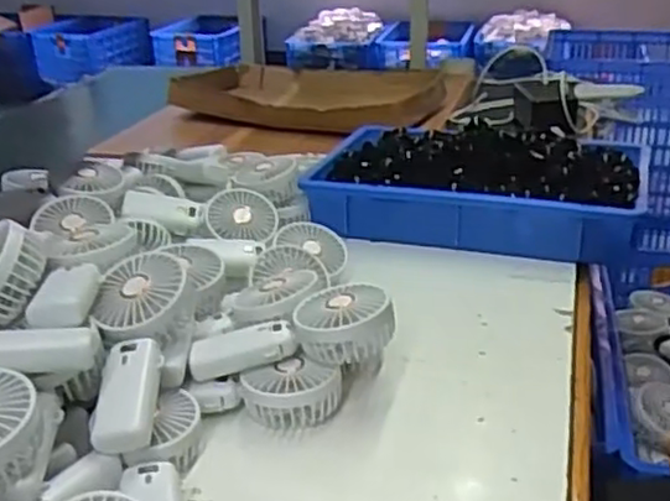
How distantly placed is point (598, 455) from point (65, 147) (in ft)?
5.95

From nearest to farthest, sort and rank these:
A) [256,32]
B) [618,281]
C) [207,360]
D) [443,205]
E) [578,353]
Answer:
[207,360] → [578,353] → [443,205] → [618,281] → [256,32]

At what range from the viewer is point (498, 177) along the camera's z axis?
1.04 m

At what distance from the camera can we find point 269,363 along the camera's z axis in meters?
0.72

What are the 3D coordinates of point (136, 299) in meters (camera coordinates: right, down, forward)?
(-0.166, 0.042, 0.690)

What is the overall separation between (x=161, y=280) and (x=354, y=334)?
0.558 ft

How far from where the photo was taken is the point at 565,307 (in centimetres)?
89.5

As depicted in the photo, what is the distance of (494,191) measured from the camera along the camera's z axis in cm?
102.9

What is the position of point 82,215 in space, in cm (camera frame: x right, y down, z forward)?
(-27.5, -3.8, 89.4)

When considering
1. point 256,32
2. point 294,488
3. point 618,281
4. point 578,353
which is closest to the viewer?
point 294,488

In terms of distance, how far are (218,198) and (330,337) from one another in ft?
1.18

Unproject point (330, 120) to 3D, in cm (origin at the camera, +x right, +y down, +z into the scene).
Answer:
(-0.9, -22.5, 142.9)

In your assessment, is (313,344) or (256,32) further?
(256,32)

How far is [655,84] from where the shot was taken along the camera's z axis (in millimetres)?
1874

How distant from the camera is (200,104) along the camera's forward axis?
164.3 centimetres

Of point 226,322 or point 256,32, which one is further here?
point 256,32

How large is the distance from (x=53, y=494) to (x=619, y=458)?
652 millimetres

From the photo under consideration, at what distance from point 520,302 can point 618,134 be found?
943 millimetres

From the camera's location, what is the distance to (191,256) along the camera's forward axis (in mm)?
807

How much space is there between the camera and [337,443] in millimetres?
700

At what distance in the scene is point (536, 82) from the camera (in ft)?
5.07

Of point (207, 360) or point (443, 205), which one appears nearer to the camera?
point (207, 360)

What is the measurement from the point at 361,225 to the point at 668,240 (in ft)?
3.18
